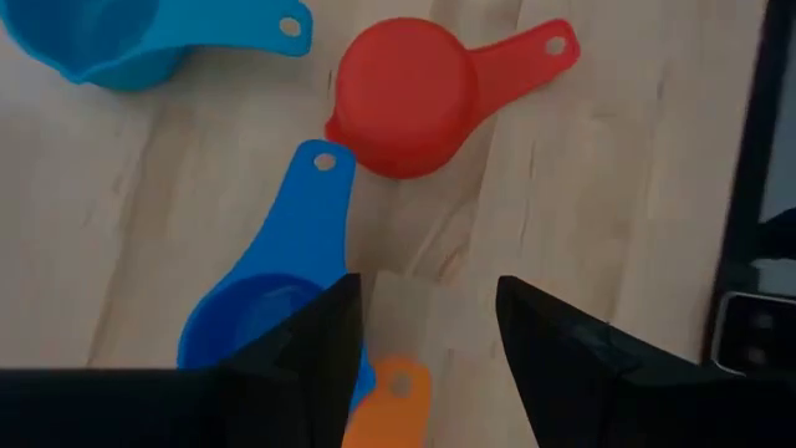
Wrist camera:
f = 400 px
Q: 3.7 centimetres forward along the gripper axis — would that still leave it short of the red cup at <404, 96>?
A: yes
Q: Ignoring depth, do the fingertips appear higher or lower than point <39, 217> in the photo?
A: lower
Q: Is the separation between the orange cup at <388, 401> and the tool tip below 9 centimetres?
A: no
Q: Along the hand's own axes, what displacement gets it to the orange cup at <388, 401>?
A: 1.7 centimetres left / 9.9 centimetres down / 6.7 centimetres forward
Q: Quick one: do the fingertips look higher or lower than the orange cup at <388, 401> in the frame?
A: higher
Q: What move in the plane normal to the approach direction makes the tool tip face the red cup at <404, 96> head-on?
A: 0.9 centimetres left / 4.9 centimetres up
